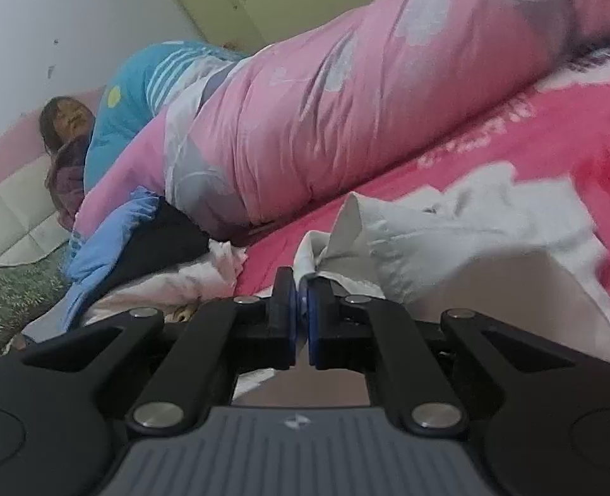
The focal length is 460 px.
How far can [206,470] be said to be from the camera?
0.178 ft

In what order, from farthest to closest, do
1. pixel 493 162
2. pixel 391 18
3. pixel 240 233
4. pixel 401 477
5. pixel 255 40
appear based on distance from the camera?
pixel 255 40 > pixel 240 233 > pixel 391 18 > pixel 493 162 > pixel 401 477

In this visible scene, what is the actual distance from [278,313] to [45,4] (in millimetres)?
2168

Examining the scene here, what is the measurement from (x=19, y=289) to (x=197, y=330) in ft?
4.102

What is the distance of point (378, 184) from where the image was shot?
0.667 meters

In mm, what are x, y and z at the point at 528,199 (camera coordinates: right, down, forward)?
(208, -39, 404)

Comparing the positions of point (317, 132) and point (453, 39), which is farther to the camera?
point (317, 132)

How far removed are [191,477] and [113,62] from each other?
85.83 inches

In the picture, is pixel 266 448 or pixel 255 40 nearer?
pixel 266 448

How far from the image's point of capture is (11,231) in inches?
52.04

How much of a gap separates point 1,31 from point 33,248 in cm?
91.1

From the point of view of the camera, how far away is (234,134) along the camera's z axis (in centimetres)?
71.7

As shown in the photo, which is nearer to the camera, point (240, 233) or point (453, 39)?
point (453, 39)

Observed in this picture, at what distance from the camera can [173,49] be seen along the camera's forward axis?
1.028m

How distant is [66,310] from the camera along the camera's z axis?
637 millimetres

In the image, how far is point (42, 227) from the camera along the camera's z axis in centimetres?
140.2

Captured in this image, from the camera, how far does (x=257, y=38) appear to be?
2203 millimetres

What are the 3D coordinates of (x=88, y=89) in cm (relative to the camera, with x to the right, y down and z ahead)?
(-91.3, -63.7, 175.0)

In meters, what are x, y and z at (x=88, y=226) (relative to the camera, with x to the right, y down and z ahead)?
(-0.419, -0.030, 0.851)

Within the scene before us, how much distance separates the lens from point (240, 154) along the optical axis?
713mm

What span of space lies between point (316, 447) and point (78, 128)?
1579 mm

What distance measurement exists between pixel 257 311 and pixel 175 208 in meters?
0.705

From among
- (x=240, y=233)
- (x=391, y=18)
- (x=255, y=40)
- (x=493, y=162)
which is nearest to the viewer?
(x=493, y=162)
